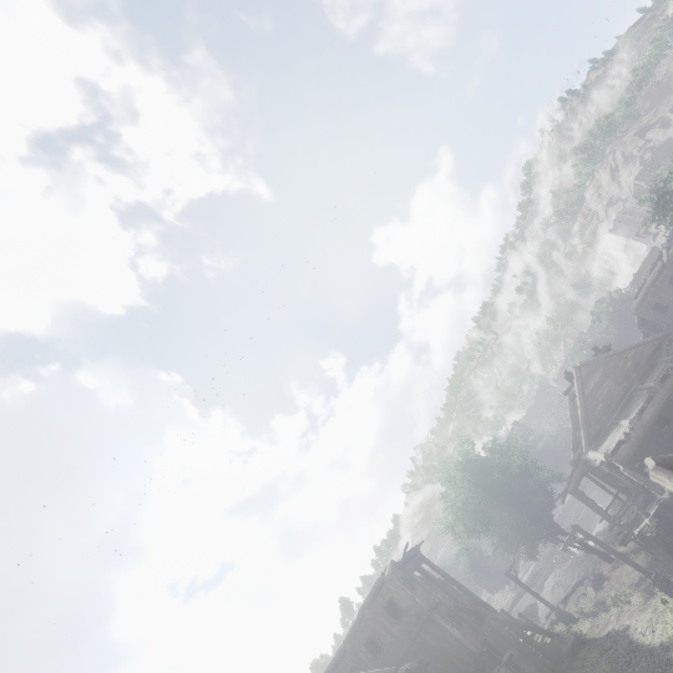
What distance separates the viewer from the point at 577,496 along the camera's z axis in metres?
26.9

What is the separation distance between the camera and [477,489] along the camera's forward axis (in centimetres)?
3386

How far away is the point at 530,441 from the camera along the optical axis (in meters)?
70.3

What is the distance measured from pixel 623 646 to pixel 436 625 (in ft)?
28.6

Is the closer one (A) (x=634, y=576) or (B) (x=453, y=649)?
(B) (x=453, y=649)

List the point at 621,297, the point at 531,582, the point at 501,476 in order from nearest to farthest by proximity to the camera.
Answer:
the point at 501,476 < the point at 531,582 < the point at 621,297

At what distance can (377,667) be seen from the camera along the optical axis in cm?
2219

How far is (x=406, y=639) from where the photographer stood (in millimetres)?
22036

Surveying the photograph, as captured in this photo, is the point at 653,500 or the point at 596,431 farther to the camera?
the point at 596,431

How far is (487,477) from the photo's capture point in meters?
33.0

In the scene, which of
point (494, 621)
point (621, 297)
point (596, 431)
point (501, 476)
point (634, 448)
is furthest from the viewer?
point (621, 297)

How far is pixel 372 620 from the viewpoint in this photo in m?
23.0

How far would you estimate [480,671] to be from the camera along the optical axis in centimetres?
2034

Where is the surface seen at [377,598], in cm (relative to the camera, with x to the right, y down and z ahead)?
(232, 1504, 2319)

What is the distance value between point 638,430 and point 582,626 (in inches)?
570

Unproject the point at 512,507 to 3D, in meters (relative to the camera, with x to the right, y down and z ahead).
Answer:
(14.19, 13.79, 32.76)

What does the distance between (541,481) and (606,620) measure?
27.5 ft

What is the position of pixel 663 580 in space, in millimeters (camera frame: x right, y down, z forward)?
(15318, 11409, 19311)

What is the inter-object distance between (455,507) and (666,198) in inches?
1057

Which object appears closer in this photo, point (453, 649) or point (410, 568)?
point (453, 649)

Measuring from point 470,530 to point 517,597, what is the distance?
128ft

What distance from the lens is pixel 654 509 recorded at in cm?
1962

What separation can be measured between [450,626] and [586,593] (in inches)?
672
